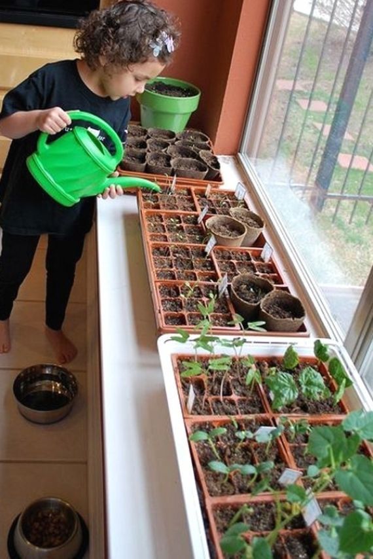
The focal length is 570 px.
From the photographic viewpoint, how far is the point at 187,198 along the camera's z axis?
1648mm

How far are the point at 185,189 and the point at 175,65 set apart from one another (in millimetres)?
605

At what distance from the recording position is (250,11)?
1.78m

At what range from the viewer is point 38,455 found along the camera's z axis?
1516mm

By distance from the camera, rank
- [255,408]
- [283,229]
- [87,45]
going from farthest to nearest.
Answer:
[283,229]
[87,45]
[255,408]

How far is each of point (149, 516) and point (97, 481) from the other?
0.53 meters

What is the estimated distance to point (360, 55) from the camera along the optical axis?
1.34 meters

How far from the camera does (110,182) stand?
1371mm

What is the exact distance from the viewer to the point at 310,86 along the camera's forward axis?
5.33ft

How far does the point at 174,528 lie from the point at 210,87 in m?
1.63

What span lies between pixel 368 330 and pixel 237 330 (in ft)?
0.89

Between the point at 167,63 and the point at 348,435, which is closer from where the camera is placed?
the point at 348,435

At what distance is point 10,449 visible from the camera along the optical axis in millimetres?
1518

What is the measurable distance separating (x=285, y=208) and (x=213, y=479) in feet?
3.42

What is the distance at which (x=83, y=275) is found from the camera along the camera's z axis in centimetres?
223

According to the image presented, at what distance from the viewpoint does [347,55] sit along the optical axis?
4.62 feet

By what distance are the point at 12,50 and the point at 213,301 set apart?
1333mm

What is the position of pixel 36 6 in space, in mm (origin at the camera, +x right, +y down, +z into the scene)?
(-518, -942, 1966)

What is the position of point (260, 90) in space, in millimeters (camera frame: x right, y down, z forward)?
(248, -638, 1918)

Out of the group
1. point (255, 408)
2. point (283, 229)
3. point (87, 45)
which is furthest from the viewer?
point (283, 229)

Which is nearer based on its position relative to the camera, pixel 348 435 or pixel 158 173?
pixel 348 435

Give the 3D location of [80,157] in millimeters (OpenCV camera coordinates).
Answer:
(-224, -257, 1202)

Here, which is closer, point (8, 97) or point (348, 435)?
point (348, 435)
